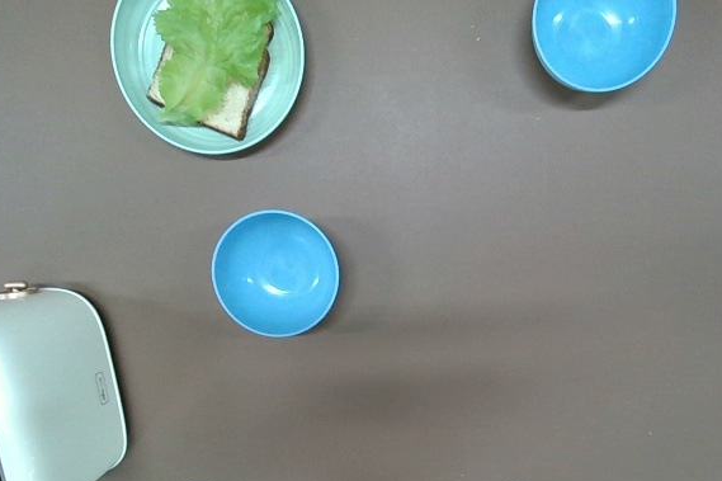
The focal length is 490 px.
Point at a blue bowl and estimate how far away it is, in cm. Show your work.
Pixel: (275, 265)
Opposite edges: (212, 273), (338, 273)
Size in pixels = 338 - 212 = 126 px
Actual size ≈ 13.4 cm
Distance from the camera = focal length × actual size / size in pixels = 490 × 13.4 / 126 = 52.1 cm
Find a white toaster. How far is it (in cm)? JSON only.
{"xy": [55, 430], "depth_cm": 48.4}
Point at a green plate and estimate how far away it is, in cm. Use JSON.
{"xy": [137, 45], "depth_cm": 51.0}
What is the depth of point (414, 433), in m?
0.607
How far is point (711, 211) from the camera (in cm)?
54.6
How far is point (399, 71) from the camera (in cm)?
52.4
